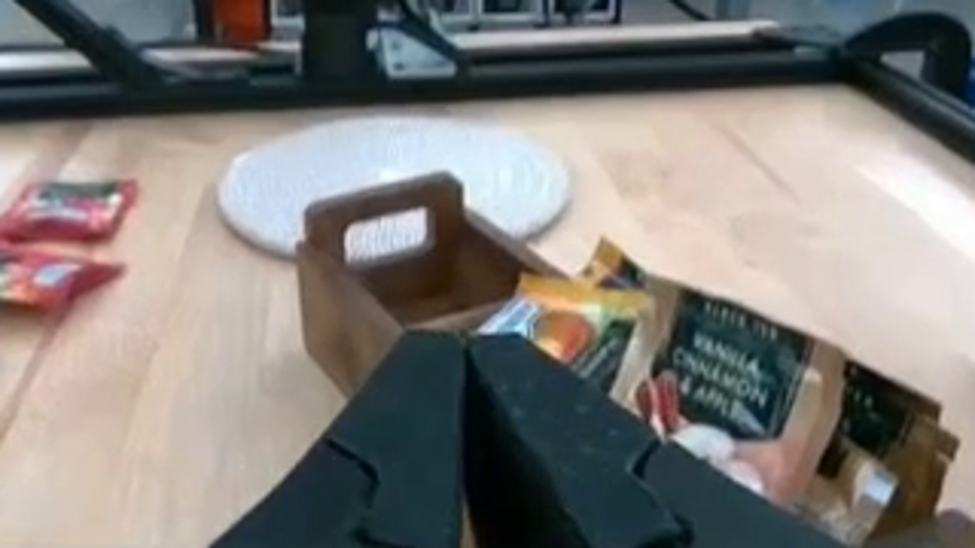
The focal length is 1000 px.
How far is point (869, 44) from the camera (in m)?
0.714
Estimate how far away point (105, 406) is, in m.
0.388
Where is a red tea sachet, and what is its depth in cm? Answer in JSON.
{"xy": [62, 208], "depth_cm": 55.2}
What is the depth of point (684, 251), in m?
0.490
